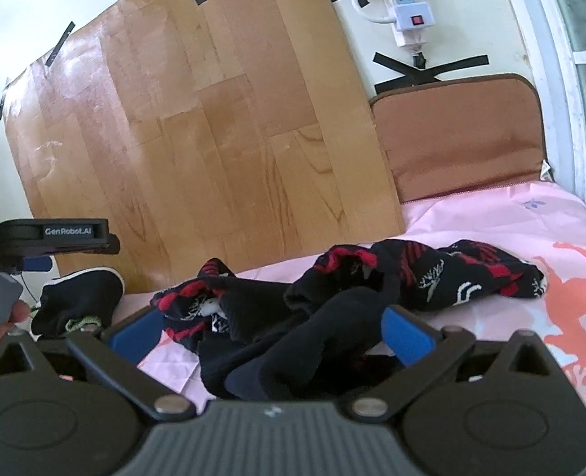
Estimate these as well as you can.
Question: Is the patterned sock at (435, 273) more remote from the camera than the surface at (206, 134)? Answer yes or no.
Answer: No.

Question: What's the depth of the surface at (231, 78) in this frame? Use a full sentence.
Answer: From the viewpoint of this photo, the surface at (231, 78) is 56.8cm away.

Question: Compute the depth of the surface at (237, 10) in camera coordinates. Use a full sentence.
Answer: The image puts the surface at (237, 10) at a depth of 52.1cm.

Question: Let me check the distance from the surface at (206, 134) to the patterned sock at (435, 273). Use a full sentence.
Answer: From the surface at (206, 134) to the patterned sock at (435, 273) it is 48.2cm.

